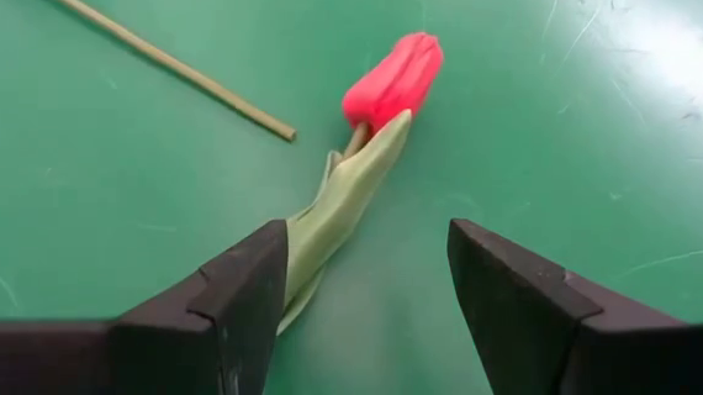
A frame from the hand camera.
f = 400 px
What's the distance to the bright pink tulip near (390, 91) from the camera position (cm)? 15.1 cm
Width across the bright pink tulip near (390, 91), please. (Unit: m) 0.023 m
